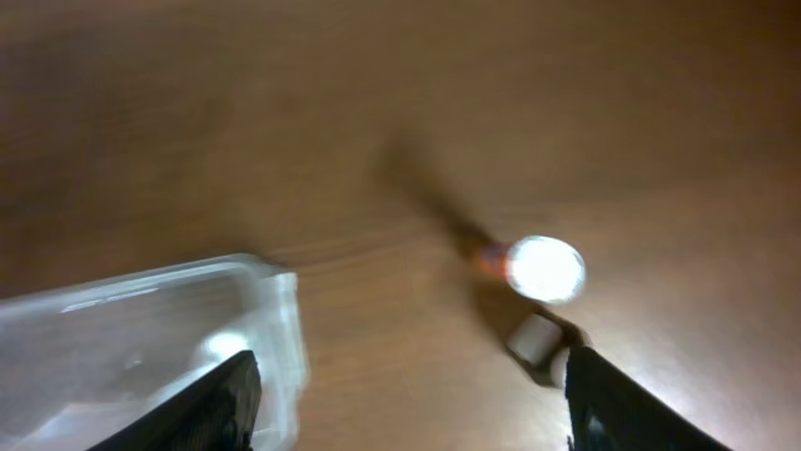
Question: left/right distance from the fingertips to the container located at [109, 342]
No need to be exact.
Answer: Left by 26 centimeters

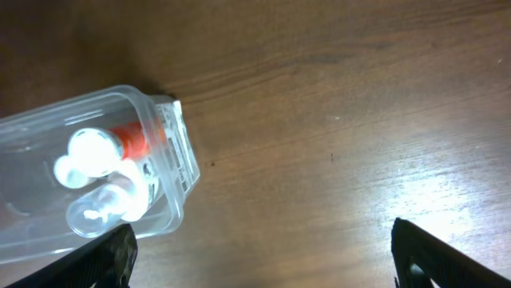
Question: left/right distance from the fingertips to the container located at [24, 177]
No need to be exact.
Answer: Left by 31 centimeters

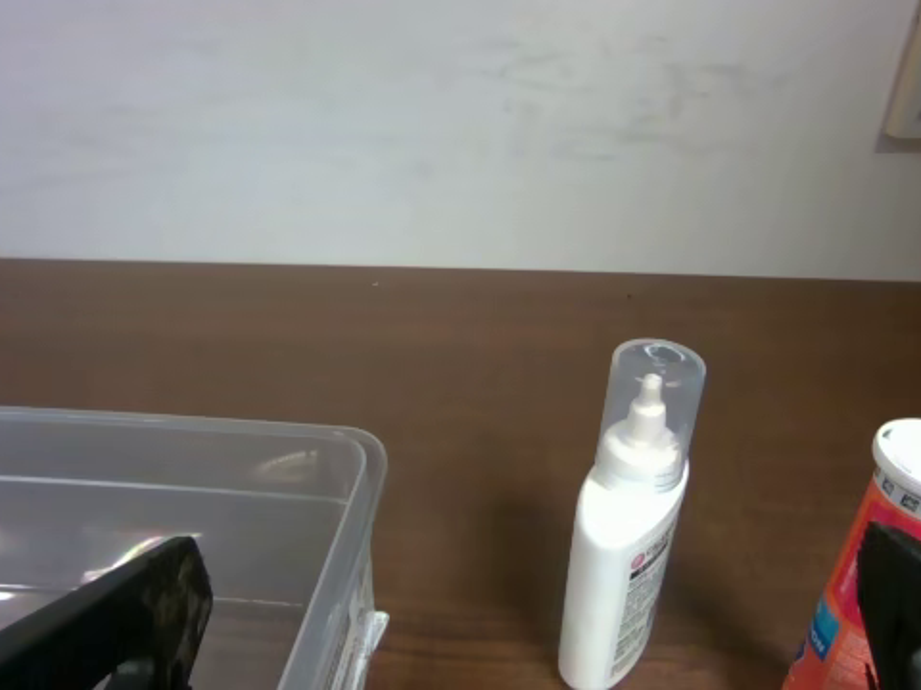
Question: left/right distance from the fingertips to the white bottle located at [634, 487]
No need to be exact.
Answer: Right by 4 centimeters

